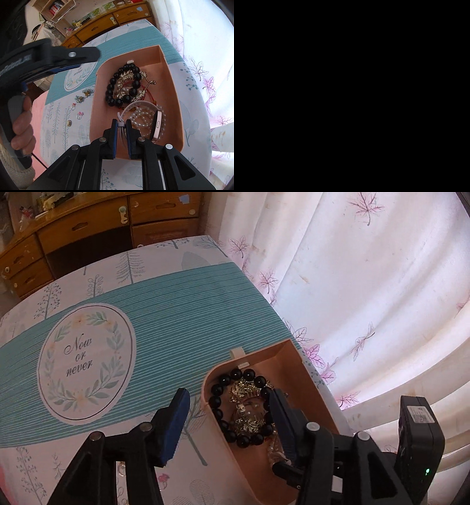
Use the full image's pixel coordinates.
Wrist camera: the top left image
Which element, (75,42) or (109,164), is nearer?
(109,164)

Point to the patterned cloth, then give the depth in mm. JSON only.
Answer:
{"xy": [58, 117], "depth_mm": 270}

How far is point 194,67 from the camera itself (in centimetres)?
24.4

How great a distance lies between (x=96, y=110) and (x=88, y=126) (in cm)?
7.2

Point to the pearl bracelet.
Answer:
(140, 117)

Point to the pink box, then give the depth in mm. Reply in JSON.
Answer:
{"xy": [93, 105], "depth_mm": 145}

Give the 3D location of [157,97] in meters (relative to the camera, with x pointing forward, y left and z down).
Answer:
(0.147, -0.064, -0.006)

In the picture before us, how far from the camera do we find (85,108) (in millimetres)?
219

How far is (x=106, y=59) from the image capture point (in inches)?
10.33

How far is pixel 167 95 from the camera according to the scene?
0.138m

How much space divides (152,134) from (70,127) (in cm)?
22.2

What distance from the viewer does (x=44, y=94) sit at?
2.891 ft

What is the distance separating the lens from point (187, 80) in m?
0.134

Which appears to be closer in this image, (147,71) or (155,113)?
(155,113)

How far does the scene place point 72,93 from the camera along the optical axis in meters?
0.275

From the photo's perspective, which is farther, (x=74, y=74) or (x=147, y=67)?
(x=74, y=74)

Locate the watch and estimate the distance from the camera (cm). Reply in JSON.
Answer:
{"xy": [157, 125], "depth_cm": 10.7}

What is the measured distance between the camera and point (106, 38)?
1.127 ft

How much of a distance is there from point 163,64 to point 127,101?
95 mm

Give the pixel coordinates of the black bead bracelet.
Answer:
(124,87)

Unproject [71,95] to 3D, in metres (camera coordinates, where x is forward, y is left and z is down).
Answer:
(0.276, 0.170, -0.018)

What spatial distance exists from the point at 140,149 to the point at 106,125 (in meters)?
0.104
